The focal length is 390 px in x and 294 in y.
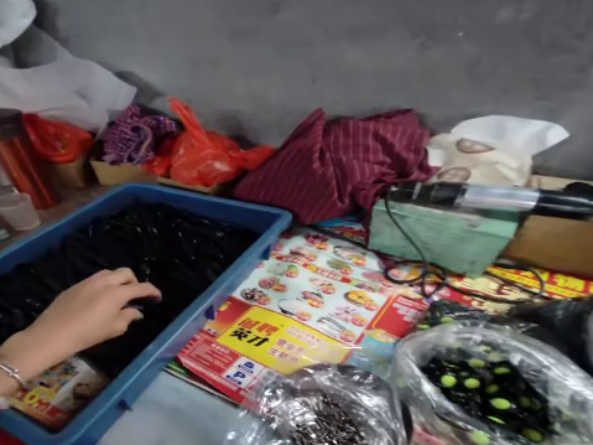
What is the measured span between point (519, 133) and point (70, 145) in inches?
27.40

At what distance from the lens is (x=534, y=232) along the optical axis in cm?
54.5

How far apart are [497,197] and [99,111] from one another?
82.1 centimetres

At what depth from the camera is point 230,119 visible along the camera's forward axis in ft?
2.47

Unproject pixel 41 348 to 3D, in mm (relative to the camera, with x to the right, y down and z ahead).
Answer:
(-201, 131, 263)

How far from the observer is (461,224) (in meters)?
0.51

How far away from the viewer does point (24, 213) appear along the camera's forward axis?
594mm

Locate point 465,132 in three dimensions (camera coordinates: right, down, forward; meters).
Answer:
(0.216, -0.155, 0.598)

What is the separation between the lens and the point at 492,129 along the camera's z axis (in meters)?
0.58

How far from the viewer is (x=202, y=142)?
2.154ft

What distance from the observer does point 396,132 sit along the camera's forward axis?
0.54 meters

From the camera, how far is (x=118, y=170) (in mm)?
694

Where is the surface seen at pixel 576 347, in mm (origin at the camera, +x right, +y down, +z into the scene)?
(255, 158, 403)

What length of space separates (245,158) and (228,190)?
73mm

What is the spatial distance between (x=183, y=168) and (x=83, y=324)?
0.40 m

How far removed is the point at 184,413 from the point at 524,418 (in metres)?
0.30

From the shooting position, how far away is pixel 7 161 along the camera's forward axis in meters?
0.59

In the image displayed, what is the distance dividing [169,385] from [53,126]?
60.3 centimetres
